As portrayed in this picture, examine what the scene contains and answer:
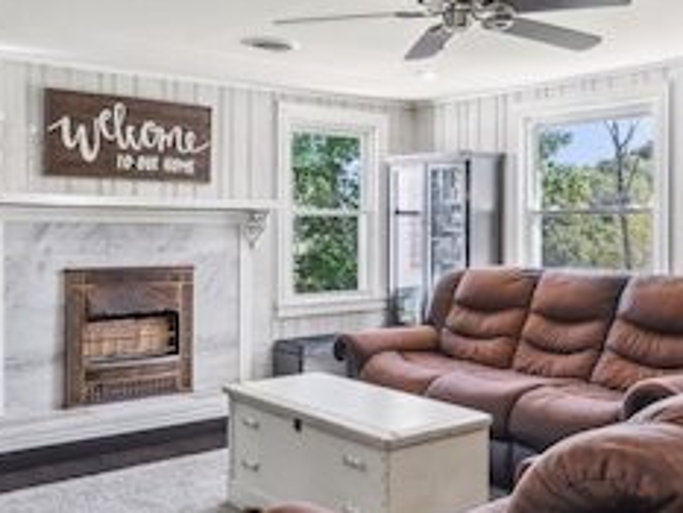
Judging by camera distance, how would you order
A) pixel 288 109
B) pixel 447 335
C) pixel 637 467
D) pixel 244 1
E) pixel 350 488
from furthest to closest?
pixel 288 109
pixel 447 335
pixel 244 1
pixel 350 488
pixel 637 467

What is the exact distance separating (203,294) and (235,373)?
594mm

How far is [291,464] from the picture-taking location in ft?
11.4

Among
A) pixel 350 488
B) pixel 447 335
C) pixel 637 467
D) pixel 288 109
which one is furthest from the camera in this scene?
pixel 288 109

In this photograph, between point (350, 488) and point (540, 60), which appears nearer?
point (350, 488)

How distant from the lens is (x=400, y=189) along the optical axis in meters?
6.64

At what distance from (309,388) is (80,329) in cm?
213

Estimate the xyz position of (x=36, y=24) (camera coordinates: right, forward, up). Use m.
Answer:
(-1.47, 4.41, 1.15)

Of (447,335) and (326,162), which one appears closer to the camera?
(447,335)

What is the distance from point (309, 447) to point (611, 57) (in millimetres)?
2886

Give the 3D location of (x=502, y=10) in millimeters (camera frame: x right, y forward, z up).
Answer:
(577, 2947, 872)

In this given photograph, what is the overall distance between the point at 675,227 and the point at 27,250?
149 inches

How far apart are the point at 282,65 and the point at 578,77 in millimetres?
1887

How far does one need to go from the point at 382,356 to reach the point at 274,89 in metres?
2.36

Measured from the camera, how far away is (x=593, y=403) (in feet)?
11.7

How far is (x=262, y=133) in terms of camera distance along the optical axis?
617 centimetres

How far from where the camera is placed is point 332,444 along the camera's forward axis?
325 centimetres

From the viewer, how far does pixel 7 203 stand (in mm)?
5047

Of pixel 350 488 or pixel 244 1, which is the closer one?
pixel 350 488

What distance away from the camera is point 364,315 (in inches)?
263

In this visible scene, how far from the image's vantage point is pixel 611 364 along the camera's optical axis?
4025mm

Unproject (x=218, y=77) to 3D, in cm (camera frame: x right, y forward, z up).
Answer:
(-79, 580, 119)

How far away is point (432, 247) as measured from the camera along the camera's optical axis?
6.30 meters
